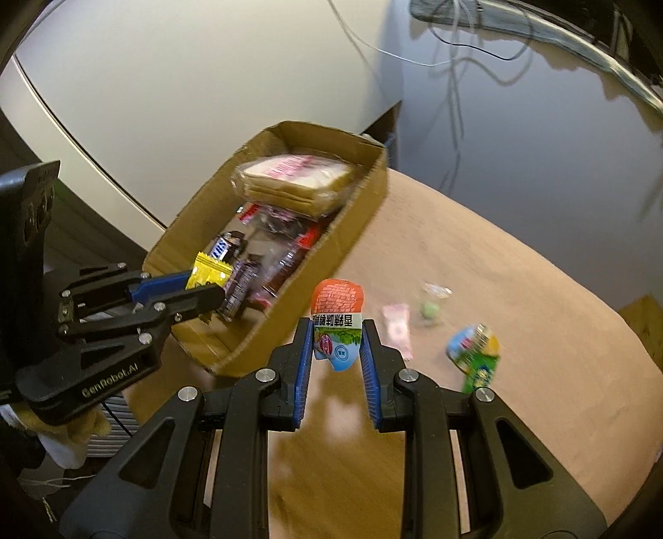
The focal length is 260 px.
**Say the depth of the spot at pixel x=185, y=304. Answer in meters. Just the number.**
0.131

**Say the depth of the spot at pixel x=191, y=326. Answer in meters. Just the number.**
0.219

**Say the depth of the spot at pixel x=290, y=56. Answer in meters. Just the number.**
0.284

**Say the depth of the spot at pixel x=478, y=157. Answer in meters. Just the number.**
0.542

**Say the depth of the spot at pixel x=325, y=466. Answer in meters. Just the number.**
0.162

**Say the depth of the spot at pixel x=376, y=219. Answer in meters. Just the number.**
0.256

